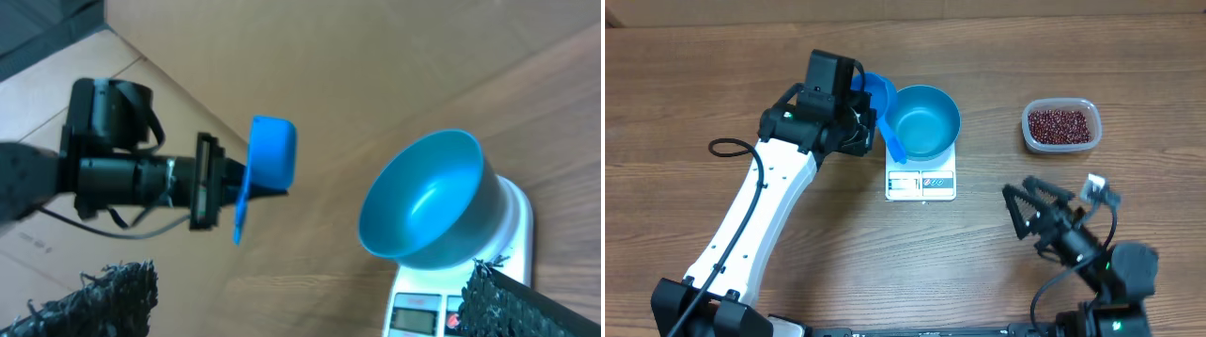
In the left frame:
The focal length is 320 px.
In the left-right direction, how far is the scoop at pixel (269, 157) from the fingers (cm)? left by 4.8
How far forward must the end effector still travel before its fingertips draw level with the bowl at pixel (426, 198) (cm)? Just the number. 29.1
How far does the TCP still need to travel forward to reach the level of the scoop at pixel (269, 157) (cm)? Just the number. 23.4
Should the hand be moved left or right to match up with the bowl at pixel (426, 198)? right
